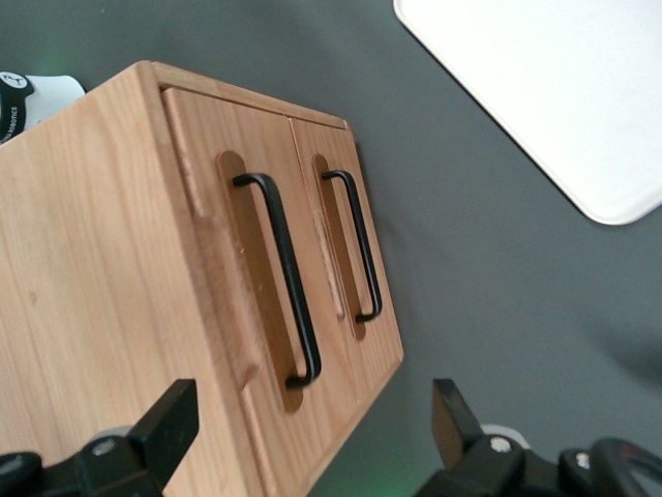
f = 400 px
To face the handle seen at x=267, y=185 head-on, the hand should translate 0.041 m left and 0.081 m up.
Seen from the camera, the handle seen at x=267, y=185 lies at a depth of 0.292 m.
